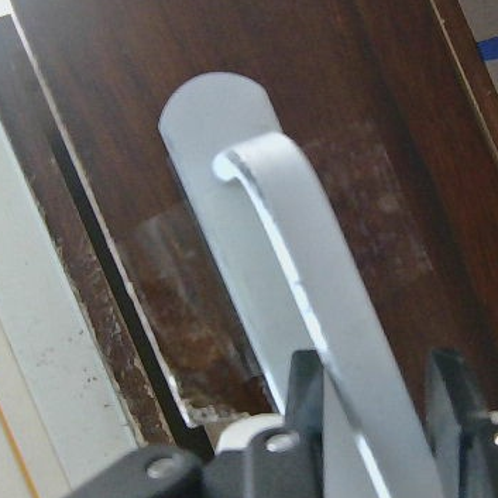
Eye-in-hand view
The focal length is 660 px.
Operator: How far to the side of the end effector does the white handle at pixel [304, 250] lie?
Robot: Left 1.7 cm
